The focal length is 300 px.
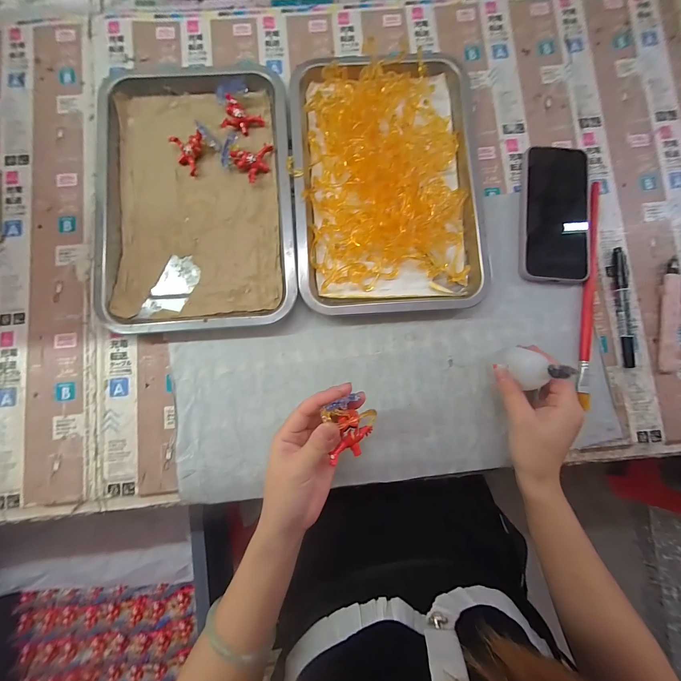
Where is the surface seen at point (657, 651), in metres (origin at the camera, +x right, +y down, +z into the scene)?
(0.270, 0.265, 0.253)

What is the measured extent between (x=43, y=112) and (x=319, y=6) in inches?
14.56

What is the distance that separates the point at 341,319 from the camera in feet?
1.10

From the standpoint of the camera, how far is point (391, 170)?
33.8 cm

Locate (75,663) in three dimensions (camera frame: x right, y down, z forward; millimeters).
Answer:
(-477, 582, 533)

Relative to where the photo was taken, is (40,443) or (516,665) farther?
(40,443)

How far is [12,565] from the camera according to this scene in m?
0.51

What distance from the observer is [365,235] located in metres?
0.33

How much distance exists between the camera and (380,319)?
33.8 cm

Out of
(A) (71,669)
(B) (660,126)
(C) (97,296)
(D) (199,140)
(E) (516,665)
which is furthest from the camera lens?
(A) (71,669)

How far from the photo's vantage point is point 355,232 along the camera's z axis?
330 mm

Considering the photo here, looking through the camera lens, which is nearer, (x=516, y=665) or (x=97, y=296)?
(x=516, y=665)

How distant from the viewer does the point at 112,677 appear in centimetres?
52.7

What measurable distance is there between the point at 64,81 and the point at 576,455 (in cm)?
75.2

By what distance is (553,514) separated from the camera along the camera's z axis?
0.896 feet

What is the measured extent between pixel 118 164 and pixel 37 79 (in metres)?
0.16

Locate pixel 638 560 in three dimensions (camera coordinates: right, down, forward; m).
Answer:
(1.087, 0.802, 1.083)

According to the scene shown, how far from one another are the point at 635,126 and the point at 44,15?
762mm

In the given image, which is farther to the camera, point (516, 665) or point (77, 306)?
point (77, 306)

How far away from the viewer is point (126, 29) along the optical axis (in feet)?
1.23

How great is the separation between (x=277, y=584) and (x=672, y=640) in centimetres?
174.2

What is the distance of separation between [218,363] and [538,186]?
425mm

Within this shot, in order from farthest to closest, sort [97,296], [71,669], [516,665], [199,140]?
1. [71,669]
2. [199,140]
3. [97,296]
4. [516,665]
